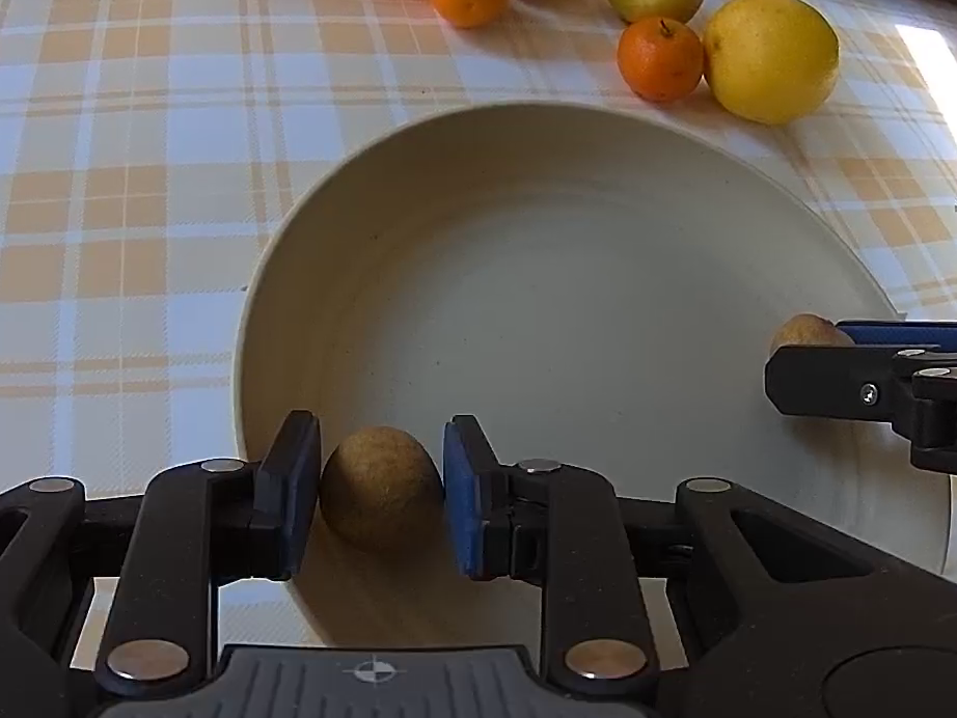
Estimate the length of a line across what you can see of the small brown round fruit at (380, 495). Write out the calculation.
Physical size: about 2.4 cm
Opposite edges: (377, 554), (384, 427)
Size in pixels = sqrt((384 - 377)^2 + (554 - 427)^2) = 127 px
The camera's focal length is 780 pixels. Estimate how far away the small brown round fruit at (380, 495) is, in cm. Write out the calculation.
Distance from the camera = focal length * physical size / size in pixels = 780 * 2.4 / 127 = 14.7 cm
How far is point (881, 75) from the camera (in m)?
0.346
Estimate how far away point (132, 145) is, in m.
0.238
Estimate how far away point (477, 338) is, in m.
0.205
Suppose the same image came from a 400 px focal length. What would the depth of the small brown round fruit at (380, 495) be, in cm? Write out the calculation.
Distance from the camera = focal length * physical size / size in pixels = 400 * 2.4 / 127 = 7.6 cm
